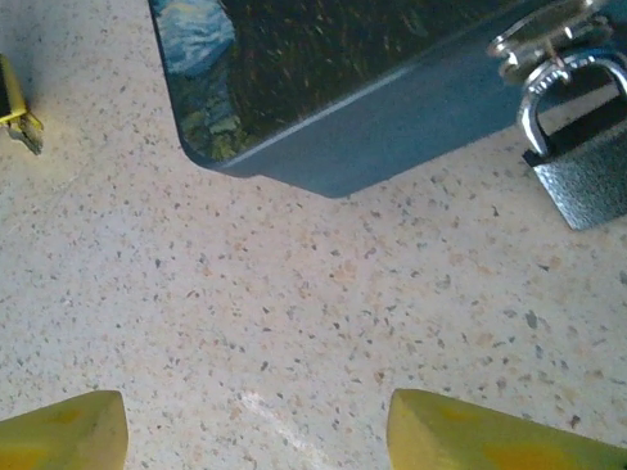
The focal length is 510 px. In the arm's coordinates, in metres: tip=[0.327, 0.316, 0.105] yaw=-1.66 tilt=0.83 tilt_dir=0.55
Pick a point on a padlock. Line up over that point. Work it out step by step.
Padlock: at (596, 163)
Spot straight below the gripper: (406, 369)
Gap right in the picture ~ 0.058 m
Gap up in the picture ~ 0.053 m
Picture right, in the arm's axes = (cos(yaw), sin(yaw)) = (cos(-1.66), sin(-1.66)) = (-0.089, -0.996)
Picture up, in the arm's axes = (-sin(yaw), cos(yaw)) = (0.996, -0.089)
Move = gap right * picture right + gap up * picture up = 0.058 * (-0.089, -0.996) + 0.053 * (0.996, -0.089) = (0.048, -0.062) m
New position = tip + move = (0.327, 0.316) + (0.048, -0.062) = (0.375, 0.254) m
Length of the move = sqrt(0.048**2 + (-0.062)**2) = 0.078 m
Lined up before moving (within 0.02 m)? 0.078 >= 0.02, so no
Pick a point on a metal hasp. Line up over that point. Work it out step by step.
Metal hasp: at (549, 30)
Spot straight below the gripper: (406, 369)
Gap right in the picture ~ 0.053 m
Gap up in the picture ~ 0.072 m
Picture right, in the arm's axes = (cos(yaw), sin(yaw)) = (cos(-1.66), sin(-1.66)) = (-0.089, -0.996)
Picture up, in the arm's axes = (-sin(yaw), cos(yaw)) = (0.996, -0.089)
Move = gap right * picture right + gap up * picture up = 0.053 * (-0.089, -0.996) + 0.072 * (0.996, -0.089) = (0.067, -0.059) m
New position = tip + move = (0.327, 0.316) + (0.067, -0.059) = (0.394, 0.257) m
Length of the move = sqrt(0.067**2 + (-0.059)**2) = 0.089 m
Lined up before moving (within 0.02 m)? 0.089 >= 0.02, so no
